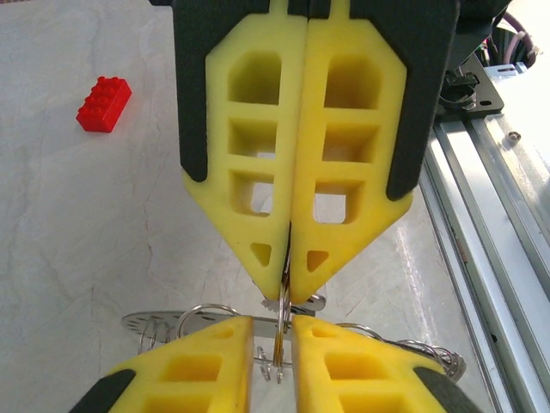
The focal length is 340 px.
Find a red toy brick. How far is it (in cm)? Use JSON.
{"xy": [100, 112], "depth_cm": 34.5}
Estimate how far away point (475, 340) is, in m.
0.228
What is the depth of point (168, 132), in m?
0.352
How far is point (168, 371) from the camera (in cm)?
6.8
